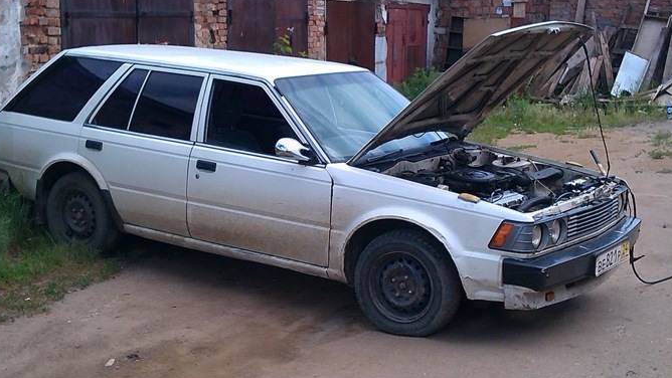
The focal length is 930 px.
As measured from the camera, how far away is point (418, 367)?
5.31 metres

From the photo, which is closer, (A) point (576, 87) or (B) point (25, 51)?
(B) point (25, 51)

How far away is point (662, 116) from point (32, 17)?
1148cm

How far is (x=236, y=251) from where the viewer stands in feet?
21.2

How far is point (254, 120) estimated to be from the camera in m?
6.47

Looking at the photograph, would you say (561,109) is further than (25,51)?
Yes

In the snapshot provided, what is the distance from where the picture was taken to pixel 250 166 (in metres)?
6.26

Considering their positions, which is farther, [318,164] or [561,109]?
[561,109]

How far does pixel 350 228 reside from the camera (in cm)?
588

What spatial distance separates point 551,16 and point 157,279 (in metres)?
15.5

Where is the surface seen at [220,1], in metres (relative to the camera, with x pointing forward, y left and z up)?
(12.70, 1.58, 2.57)

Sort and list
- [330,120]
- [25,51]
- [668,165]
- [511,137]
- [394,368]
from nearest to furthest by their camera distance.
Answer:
[394,368], [330,120], [25,51], [668,165], [511,137]

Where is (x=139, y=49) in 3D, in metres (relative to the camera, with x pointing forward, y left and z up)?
(7.45, 1.58, 1.12)

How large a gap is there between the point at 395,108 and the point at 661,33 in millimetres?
14051

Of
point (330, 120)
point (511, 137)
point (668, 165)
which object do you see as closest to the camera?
point (330, 120)

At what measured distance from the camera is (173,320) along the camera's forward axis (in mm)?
6207

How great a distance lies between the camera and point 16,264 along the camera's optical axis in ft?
22.9

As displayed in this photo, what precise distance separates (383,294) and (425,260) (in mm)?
390

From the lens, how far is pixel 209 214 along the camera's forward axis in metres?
6.47

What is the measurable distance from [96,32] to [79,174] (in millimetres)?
3783

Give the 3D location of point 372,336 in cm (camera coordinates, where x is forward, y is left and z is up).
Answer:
(586, -23, -94)

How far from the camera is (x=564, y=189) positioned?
6.33 meters

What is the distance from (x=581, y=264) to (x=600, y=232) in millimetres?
501
